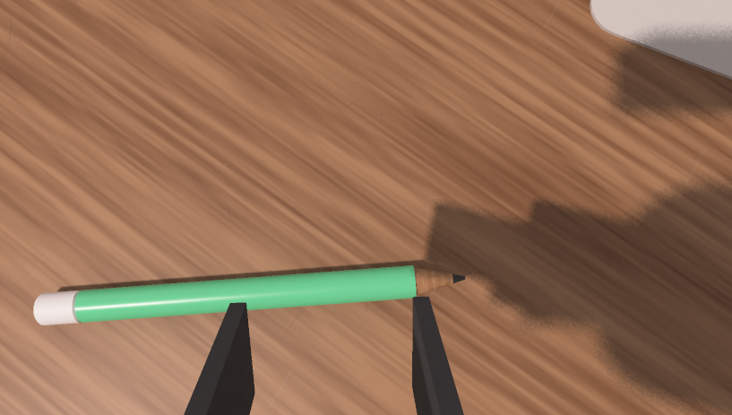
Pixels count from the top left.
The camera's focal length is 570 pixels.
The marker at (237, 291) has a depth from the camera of 8 in.
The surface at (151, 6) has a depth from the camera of 9 in.
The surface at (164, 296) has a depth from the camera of 8 in.
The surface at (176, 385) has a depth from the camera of 8 in.
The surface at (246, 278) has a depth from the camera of 8 in.
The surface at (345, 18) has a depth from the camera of 9 in.
